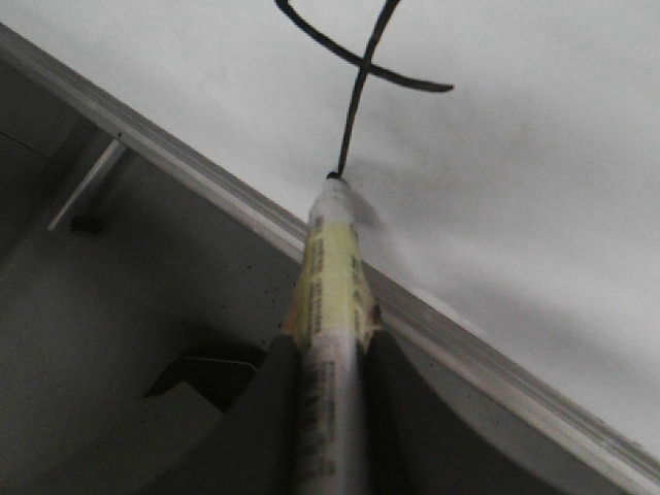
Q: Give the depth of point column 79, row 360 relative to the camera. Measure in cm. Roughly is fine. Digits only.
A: 116
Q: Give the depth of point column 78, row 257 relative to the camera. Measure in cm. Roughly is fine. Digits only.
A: 121
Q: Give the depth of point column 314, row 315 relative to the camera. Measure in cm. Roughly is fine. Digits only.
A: 12
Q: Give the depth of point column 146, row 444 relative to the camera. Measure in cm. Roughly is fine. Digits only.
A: 69
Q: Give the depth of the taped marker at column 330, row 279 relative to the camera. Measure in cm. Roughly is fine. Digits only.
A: 13
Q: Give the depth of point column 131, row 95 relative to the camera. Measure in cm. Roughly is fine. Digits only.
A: 23
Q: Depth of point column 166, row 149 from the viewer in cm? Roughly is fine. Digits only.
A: 23
